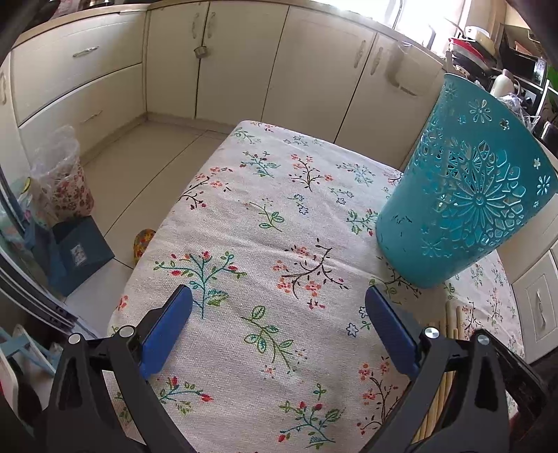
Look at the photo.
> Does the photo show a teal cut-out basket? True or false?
True.
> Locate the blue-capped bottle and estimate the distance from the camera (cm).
I can't tell, because I don't see any blue-capped bottle.
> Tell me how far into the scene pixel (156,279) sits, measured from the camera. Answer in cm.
11.3 cm.
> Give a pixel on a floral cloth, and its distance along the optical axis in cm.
(265,244), 15.1 cm
